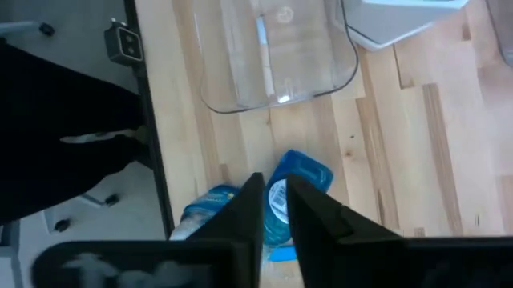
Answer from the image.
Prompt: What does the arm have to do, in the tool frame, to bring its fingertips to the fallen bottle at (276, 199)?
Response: right: 1.9 cm, down: 13.6 cm and forward: 20.0 cm

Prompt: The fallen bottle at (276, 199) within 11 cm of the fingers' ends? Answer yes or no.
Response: no

